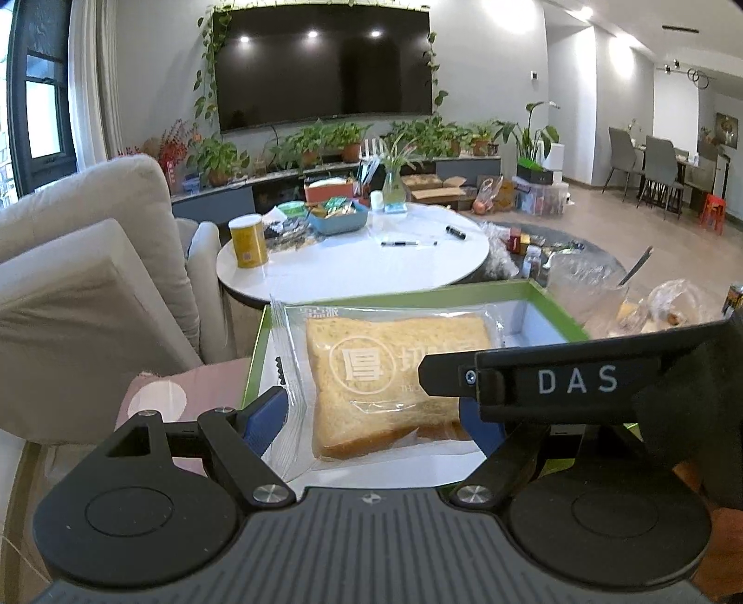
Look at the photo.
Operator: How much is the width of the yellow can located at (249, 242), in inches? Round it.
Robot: 3 in
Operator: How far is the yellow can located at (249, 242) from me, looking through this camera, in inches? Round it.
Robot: 32 in
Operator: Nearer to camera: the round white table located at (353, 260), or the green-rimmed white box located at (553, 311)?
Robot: the green-rimmed white box
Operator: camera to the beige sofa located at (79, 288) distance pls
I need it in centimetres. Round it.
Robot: 28 cm
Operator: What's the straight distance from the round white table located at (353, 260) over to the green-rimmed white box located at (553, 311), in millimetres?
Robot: 580 mm
